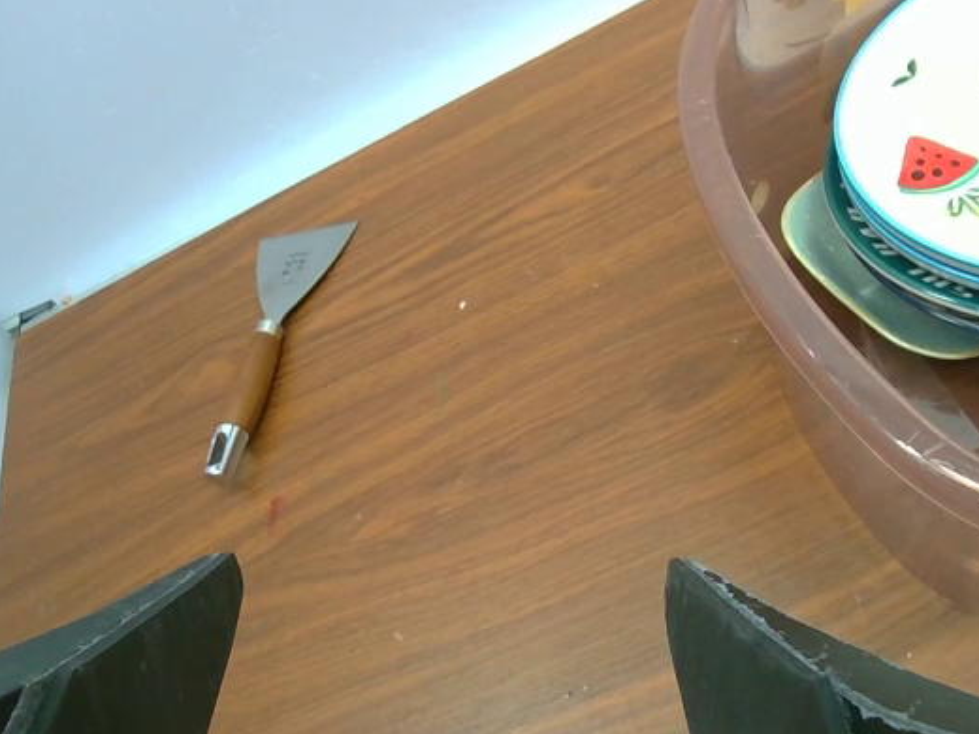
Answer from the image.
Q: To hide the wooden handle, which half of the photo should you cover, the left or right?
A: left
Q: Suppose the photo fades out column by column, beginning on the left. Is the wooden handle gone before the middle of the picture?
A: yes
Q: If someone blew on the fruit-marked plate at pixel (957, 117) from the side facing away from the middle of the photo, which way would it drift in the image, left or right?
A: left
